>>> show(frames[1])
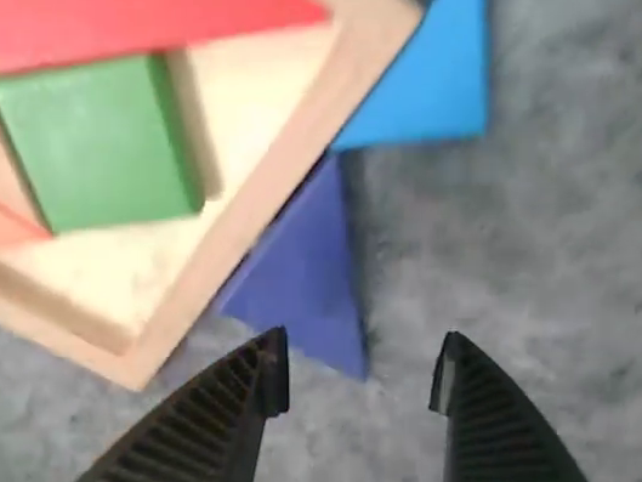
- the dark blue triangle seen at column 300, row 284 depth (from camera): 13 cm.
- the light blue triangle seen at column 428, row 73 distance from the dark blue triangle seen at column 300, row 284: 6 cm.
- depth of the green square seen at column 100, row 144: 11 cm.
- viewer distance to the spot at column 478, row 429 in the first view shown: 9 cm.
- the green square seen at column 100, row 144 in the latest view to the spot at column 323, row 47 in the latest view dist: 5 cm.
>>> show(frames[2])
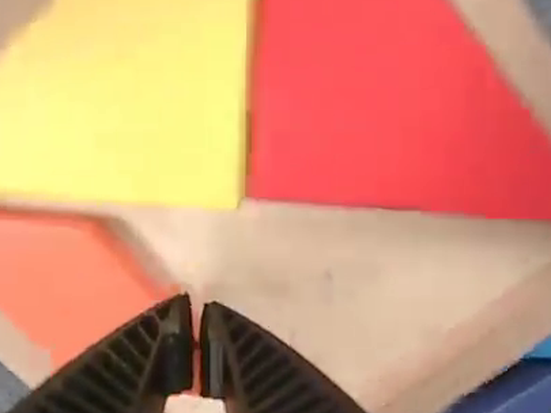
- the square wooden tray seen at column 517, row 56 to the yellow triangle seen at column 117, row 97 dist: 7 cm.
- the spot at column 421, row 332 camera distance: 14 cm.
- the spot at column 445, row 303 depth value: 14 cm.
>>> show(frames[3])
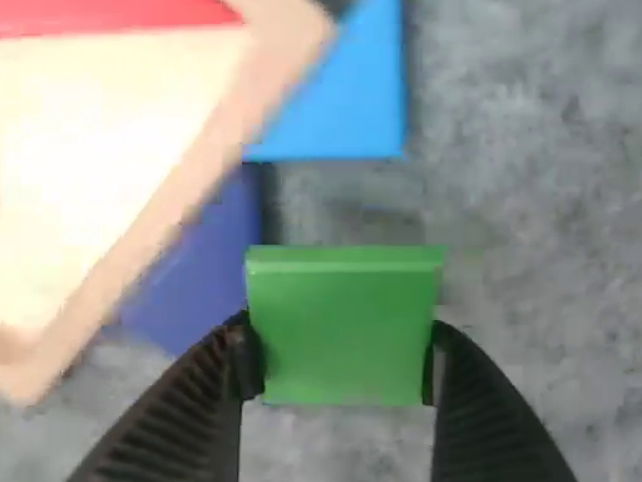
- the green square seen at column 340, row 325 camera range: 11 cm.
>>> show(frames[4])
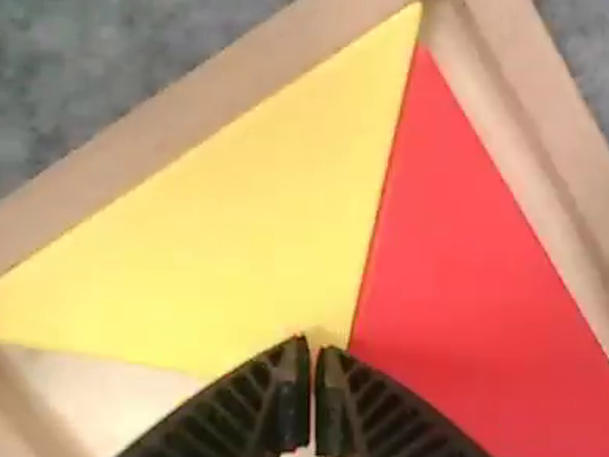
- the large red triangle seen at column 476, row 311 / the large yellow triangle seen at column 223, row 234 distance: 5 cm.
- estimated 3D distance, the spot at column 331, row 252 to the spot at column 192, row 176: 3 cm.
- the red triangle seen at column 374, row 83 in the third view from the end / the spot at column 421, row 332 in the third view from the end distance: 6 cm.
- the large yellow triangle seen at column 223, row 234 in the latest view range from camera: 12 cm.
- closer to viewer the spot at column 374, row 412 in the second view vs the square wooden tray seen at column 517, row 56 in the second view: The square wooden tray seen at column 517, row 56 in the second view.
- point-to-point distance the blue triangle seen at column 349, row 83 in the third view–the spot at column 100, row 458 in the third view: 7 cm.
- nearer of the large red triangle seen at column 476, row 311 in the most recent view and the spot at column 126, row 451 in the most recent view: The spot at column 126, row 451 in the most recent view.
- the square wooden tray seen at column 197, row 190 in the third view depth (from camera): 11 cm.
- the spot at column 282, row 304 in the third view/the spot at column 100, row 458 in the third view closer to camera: The spot at column 100, row 458 in the third view.
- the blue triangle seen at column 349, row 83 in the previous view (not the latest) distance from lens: 11 cm.
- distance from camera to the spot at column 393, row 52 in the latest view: 12 cm.
